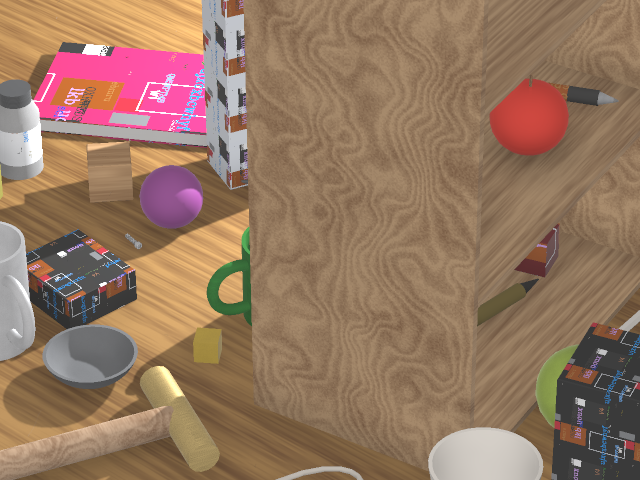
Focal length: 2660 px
How much distance lies between the bottle at (19, 132) and the bowl at (90, 356), point to point?
[A] 1.2 m [B] 0.6 m [C] 0.3 m [D] 0.1 m
C
Looking at this photo, what's the depth of the box at (78, 280)?
[A] 4.1 m [B] 1.3 m [C] 2.3 m
C
In this picture, how far from the camera is the bottle at (19, 132)?
[A] 4.5 m [B] 0.7 m [C] 1.3 m [D] 2.4 m
D
How far is point (338, 313) from me, looking through this camera?
[A] 1.2 m [B] 6.6 m [C] 3.7 m [D] 2.1 m
D
Length of the straight line joining the hammer at (122, 434) and point (587, 2)?
[A] 0.5 m [B] 0.7 m
A
